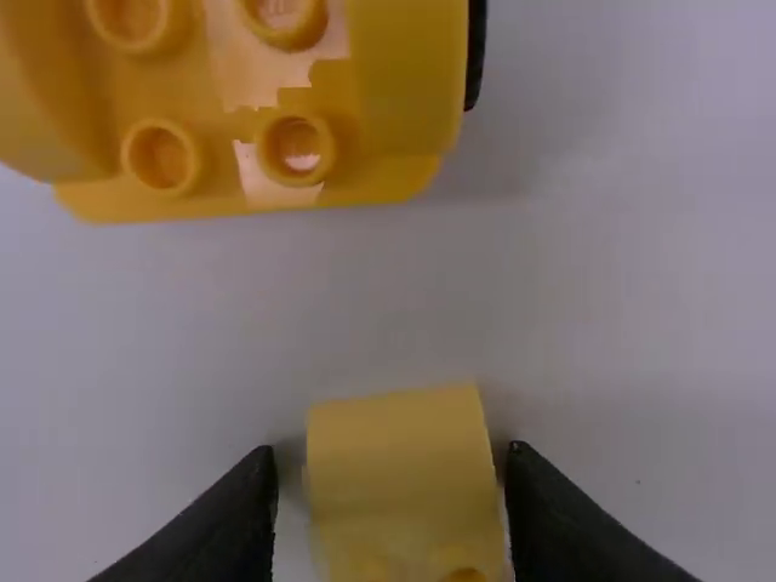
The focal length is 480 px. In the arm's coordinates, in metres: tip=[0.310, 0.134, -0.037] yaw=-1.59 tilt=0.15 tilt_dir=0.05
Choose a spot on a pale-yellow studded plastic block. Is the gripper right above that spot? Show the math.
Pale-yellow studded plastic block: pixel (403, 490)
Going straight down, the gripper lands at: (392, 470)
Gap right in the image: about 0.002 m
Gap up in the image: about 0.010 m, after correcting for the viewing angle (in raw pixels, the point is below the landing spot)
Image right, in the arm's axes = (cos(yaw), sin(yaw)) = (cos(-1.59), sin(-1.59)) = (-0.019, -1.000)
Image up, in the arm's axes = (-sin(yaw), cos(yaw)) = (1.000, -0.019)
Move = gap right * image right + gap up * image up = 0.002 * (-0.019, -1.000) + 0.010 * (1.000, -0.019) = (0.010, -0.002) m
New position = tip + move = (0.310, 0.134) + (0.010, -0.002) = (0.320, 0.132) m
Distance to move = sqrt(0.010^2 + (-0.002)^2) = 0.010 m
Lined up (within 0.02 m)? 0.010 < 0.02, so yes
